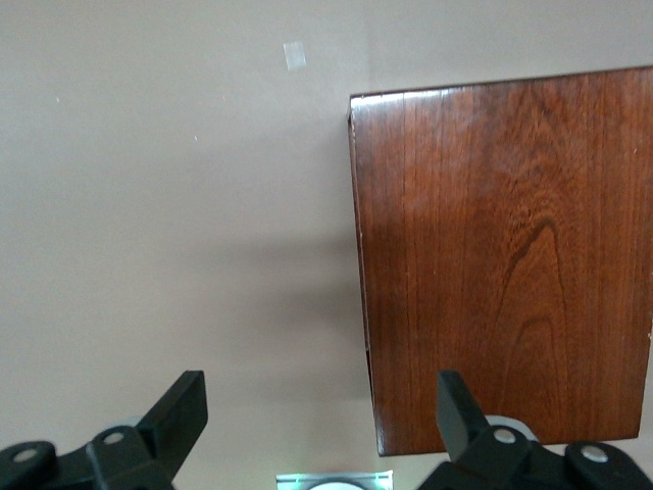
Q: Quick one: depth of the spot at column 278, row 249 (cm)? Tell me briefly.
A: About 55 cm.
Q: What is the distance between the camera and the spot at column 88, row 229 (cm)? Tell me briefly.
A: Roughly 55 cm from the viewpoint.
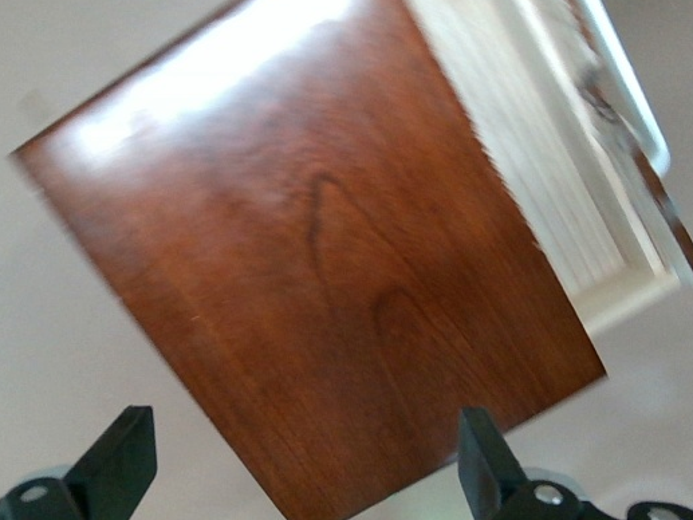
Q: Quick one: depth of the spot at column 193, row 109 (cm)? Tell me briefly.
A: About 31 cm.
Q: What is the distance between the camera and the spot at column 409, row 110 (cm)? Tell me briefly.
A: Roughly 32 cm from the viewpoint.
